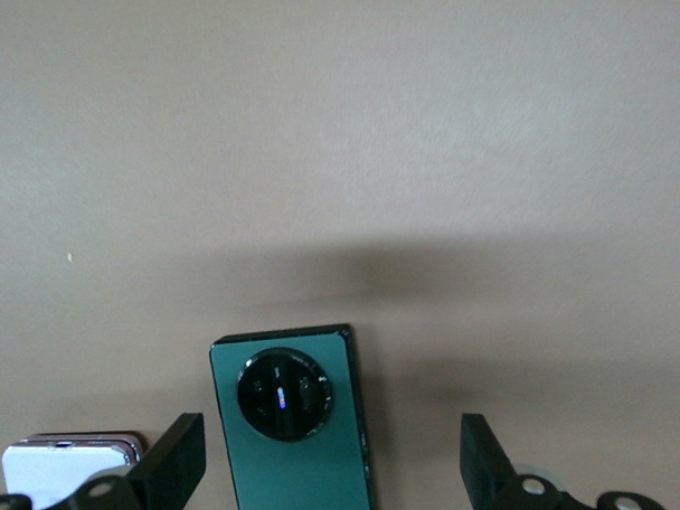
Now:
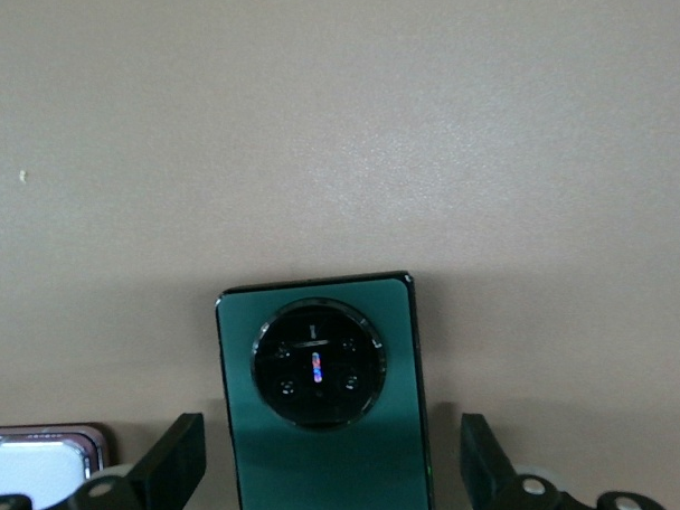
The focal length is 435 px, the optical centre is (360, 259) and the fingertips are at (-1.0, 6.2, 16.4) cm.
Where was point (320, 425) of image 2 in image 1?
[287, 438]
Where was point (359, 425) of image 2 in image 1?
[315, 438]
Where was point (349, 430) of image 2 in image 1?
[308, 441]
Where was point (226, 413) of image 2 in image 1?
[221, 429]
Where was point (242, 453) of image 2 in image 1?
[234, 458]
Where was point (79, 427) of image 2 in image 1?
[123, 435]
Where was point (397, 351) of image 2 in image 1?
[339, 387]
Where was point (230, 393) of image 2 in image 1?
[223, 415]
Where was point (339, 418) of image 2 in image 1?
[299, 434]
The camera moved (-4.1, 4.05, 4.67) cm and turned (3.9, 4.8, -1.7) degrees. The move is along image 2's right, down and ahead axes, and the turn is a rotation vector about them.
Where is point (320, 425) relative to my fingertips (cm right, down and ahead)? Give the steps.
In image 1: (287, 438)
Lens distortion: small
Corrected for the turn = (287, 438) rotated by (-3.9, -4.8, 1.7) degrees = (240, 475)
Shift in x = 240 - 320 = -80 px
Pixels from centre = 240 - 360 = -120 px
Depth = (focal length * move right - pixels from centre * move ahead) / shift = (435 * (-4.1) - (-120) * 4.67) / (-80) = (-1783.5 - (-560.4)) / (-80) = -1223.1 / (-80) = 15.3 cm
Right of the camera = (x - centre x) * depth / focal length = (320 - 360) * 15.3 / 435 = -1.4 cm
Down from the camera = (y - centre y) * depth / focal length = (425 - 259) * 15.3 / 435 = 5.8 cm
From the fingertips = (right, down, depth) - fingertips = (-1.4, 5.8, 15.3) - (-1.0, 6.2, 16.4) = (-0.4, -0.4, -1.1) cm
Between the fingers? yes
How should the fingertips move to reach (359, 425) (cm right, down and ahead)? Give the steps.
In image 1: (315, 438)
Lens distortion: small
Corrected for the turn = (315, 438) rotated by (-3.9, -4.8, 1.7) degrees = (270, 474)
Shift in x = 270 - 359 = -89 px
Pixels from centre = 270 - 360 = -90 px
Depth = (focal length * move right - pixels from centre * move ahead) / shift = (435 * (-4.1) - (-90) * 4.67) / (-89) = (-1783.5 - (-420.3)) / (-89) = -1363.2 / (-89) = 15.3 cm
Right of the camera = (x - centre x) * depth / focal length = (359 - 360) * 15.3 / 435 = 0.0 cm
Down from the camera = (y - centre y) * depth / focal length = (425 - 259) * 15.3 / 435 = 5.8 cm
From the fingertips = (right, down, depth) - fingertips = (0.0, 5.8, 15.3) - (-1.0, 6.2, 16.4) = (1.0, -0.4, -1.1) cm
Between the fingers? yes
